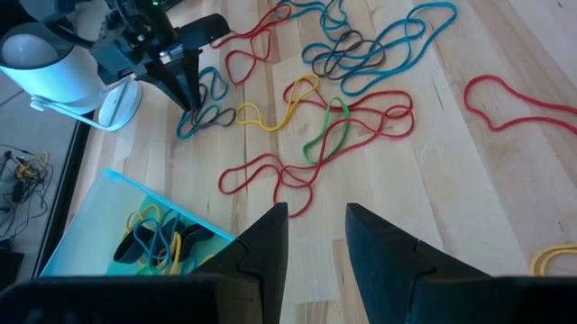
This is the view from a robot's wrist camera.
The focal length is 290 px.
Which of pixel (210, 254) and pixel (266, 19) is the camera farther from?
[A] pixel (266, 19)
[B] pixel (210, 254)

A

Tell me the distance from the camera to pixel (245, 134).
[A] 72.1 centimetres
[B] 8.7 centimetres
[C] 35.6 centimetres
[D] 17.6 centimetres

C

Guess how far pixel (338, 233) is from the lens.
[A] 48.6 centimetres
[B] 25.8 centimetres

B

Camera-to-pixel (526, 116) range?
[A] 11.0 centimetres
[B] 22.3 centimetres

B

Report the depth value at pixel (169, 175).
[A] 18.9 centimetres
[B] 4.3 centimetres
[C] 39.4 centimetres
[D] 9.0 centimetres

C

the depth at pixel (325, 279)?
[A] 24.9 centimetres
[B] 15.9 centimetres

A

Q: distance between pixel (266, 19) and pixel (325, 279)?
[A] 111.4 centimetres
[B] 52.4 centimetres
[C] 76.4 centimetres
[D] 36.0 centimetres

D

